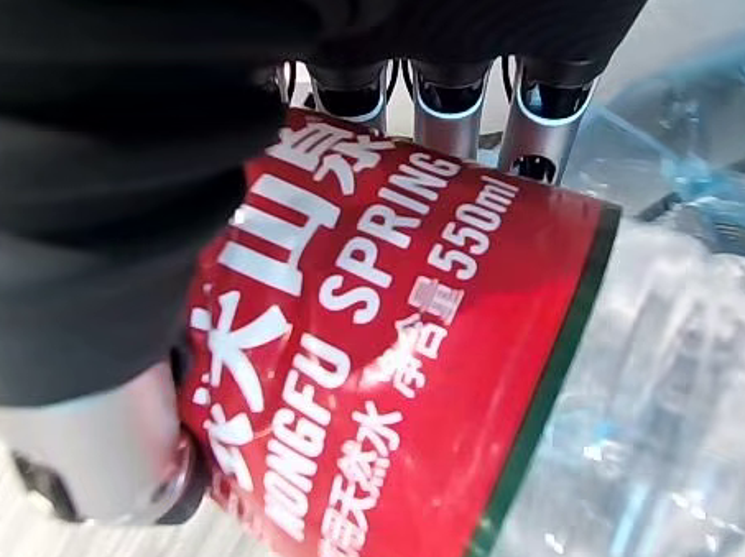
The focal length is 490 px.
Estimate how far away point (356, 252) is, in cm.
8.0
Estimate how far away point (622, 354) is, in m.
0.075
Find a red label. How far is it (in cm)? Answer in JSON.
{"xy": [384, 288], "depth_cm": 7.8}
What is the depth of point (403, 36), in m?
0.079
